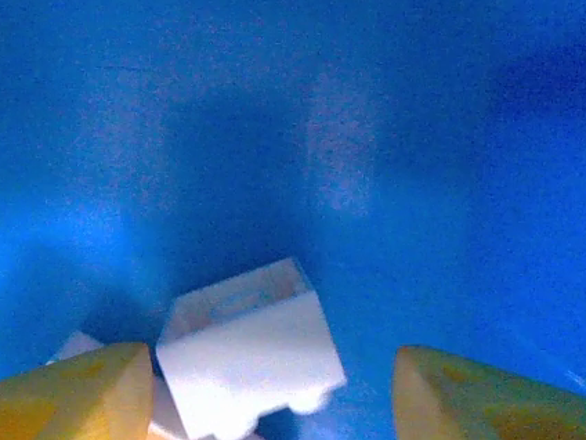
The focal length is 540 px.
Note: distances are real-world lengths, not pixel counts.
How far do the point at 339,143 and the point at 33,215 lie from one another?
74 mm

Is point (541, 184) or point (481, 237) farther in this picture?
point (481, 237)

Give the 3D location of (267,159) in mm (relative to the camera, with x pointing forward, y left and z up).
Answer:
(126, 6, 14)

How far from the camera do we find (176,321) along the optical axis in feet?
0.364

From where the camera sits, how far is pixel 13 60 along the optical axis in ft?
0.384

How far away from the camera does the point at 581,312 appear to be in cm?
10.0

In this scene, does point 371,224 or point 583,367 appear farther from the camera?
point 371,224

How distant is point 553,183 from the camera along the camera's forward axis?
108 mm

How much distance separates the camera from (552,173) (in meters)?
0.109

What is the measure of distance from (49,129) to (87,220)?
2.3 centimetres

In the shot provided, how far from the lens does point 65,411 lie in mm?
68

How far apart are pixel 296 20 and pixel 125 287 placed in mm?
75

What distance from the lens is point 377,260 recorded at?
0.133 metres

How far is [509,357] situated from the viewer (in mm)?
121

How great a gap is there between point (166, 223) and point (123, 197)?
12mm

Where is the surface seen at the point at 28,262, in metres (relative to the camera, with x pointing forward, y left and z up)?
(0.125, 0.063, -0.010)

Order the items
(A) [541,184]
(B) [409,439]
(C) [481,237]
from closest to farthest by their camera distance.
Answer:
(B) [409,439] → (A) [541,184] → (C) [481,237]

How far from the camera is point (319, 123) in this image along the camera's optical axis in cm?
12.6

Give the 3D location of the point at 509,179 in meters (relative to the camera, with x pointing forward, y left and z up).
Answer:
(0.123, -0.049, 0.009)

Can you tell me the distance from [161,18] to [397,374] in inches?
3.53

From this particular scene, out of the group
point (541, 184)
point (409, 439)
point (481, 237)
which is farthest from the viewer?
point (481, 237)

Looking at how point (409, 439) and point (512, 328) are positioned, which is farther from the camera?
point (512, 328)

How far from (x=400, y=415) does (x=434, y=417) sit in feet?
0.064
